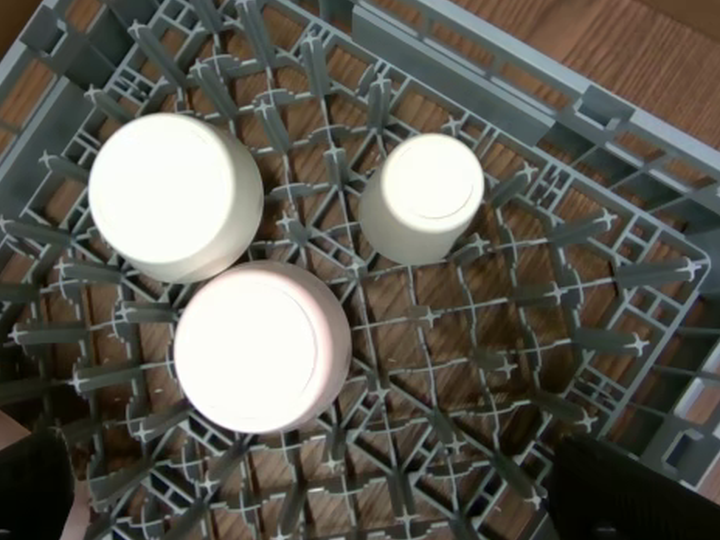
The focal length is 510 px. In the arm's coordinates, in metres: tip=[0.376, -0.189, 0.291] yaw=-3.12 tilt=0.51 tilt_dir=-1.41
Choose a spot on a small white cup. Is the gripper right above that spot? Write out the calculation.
Small white cup: pixel (174, 176)
Where the gripper would land: (338, 358)
Gap right in the picture ≈ -0.104 m
Gap up in the picture ≈ 0.113 m
Picture right, in the arm's axes = (cos(yaw), sin(yaw)) = (cos(-3.12), sin(-3.12)) = (-1.000, -0.022)
Picture up, in the arm's axes = (-sin(yaw), cos(yaw)) = (0.022, -1.000)
Move = gap right · picture right + gap up · picture up = -0.104 · (-1.000, -0.022) + 0.113 · (0.022, -1.000) = (0.106, -0.111) m
New position = tip + move = (0.376, -0.189) + (0.106, -0.111) = (0.482, -0.300) m
Length of the move = √(0.106² + (-0.111)²) = 0.153 m
Lined up (within 0.02 m)? 0.153 ≥ 0.02, so no
